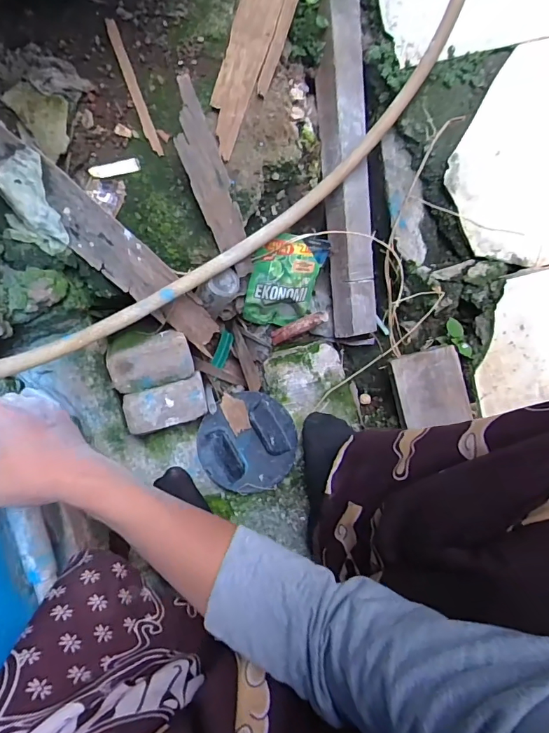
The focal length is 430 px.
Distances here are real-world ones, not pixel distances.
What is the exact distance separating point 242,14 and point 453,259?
1.341ft

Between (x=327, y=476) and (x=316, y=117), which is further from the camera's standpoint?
(x=316, y=117)

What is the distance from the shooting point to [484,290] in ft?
1.92

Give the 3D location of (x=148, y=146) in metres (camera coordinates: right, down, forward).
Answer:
(-0.154, -0.268, 0.525)

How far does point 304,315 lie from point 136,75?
0.37 meters

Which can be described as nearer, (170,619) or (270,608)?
(270,608)

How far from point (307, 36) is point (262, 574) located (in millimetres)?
635

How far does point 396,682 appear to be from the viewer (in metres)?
0.26

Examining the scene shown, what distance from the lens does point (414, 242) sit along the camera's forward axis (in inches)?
24.61

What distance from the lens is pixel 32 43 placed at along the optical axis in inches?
19.61

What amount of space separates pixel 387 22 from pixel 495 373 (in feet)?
1.59

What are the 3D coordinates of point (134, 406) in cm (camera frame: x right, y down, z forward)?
(-18.3, 5.3, 56.7)

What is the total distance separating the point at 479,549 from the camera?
0.892 feet

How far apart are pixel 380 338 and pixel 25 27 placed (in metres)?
0.58

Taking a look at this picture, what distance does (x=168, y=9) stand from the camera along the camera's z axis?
506 millimetres

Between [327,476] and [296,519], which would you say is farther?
[296,519]

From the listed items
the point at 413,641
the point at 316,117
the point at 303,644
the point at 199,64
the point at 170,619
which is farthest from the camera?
the point at 316,117

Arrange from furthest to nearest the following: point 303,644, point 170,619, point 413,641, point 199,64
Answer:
point 199,64 → point 170,619 → point 303,644 → point 413,641

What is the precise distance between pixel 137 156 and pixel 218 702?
0.56 meters

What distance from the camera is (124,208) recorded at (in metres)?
0.54

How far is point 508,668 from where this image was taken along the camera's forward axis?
226 millimetres

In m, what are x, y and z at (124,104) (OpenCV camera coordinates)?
(-0.179, -0.313, 0.518)

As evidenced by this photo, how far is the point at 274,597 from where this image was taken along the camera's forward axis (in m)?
0.33
